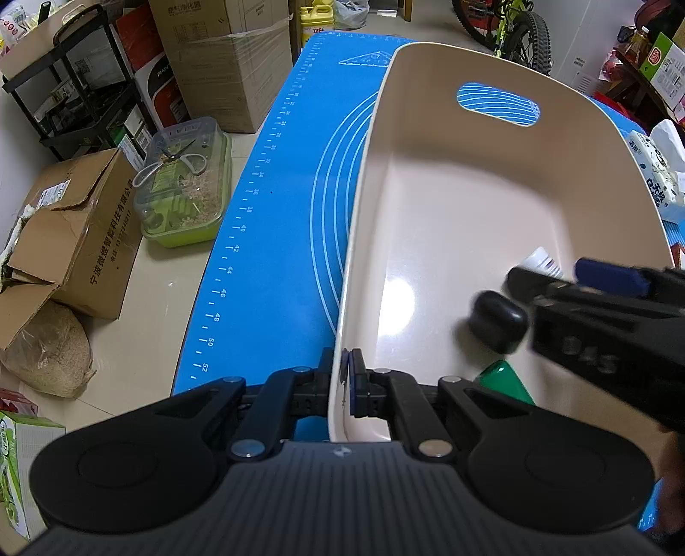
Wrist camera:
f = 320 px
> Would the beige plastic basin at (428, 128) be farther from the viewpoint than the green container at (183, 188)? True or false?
False
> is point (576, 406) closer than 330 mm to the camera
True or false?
True
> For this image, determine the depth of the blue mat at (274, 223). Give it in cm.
26.6 cm
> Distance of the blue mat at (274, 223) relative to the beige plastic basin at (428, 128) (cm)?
16.8 cm
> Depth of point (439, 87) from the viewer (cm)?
23.0 cm
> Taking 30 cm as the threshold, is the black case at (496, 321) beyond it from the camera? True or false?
False
